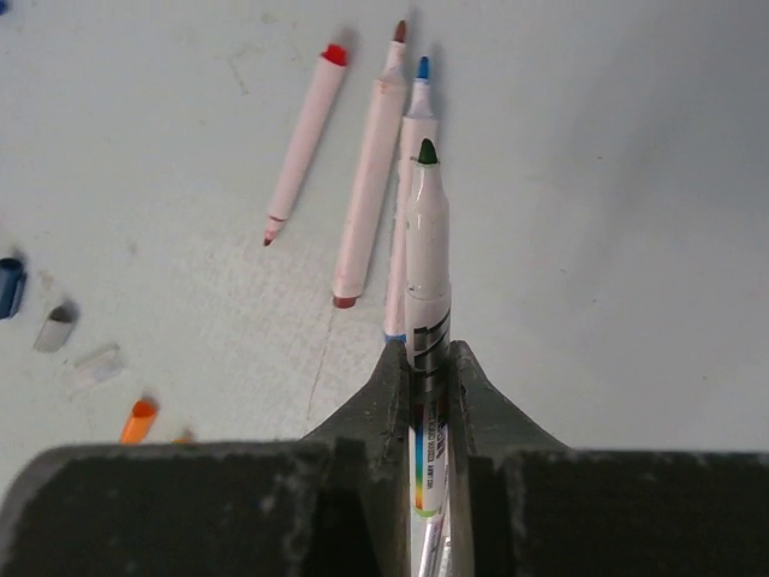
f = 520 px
fingers to the slim white red-ended pen @ [321, 95] forward along the tool axis	9.6 cm
estimated depth of the dark blue cap @ [10, 273]	27.6 cm
the dark blue cap @ [10, 273] horizontal offset from tool tip	Left by 22.7 cm
left or right from the fingertips to the slim white red-ended pen @ [321, 95]	Left
